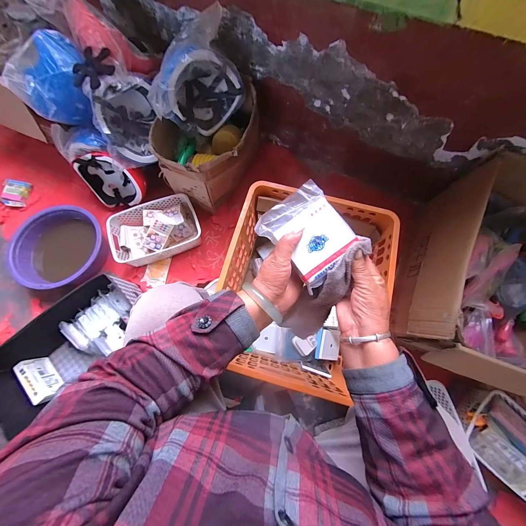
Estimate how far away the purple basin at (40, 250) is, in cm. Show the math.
Edge pixels: (7, 250), (107, 249)
Physical size ~ 35.3 cm
Size in pixels = sqrt((107 - 7)**2 + (250 - 249)**2) = 100 px
Focal length ~ 230 px
Depth = focal length * physical size / size in pixels = 230 * 35.3 / 100 = 81.2 cm
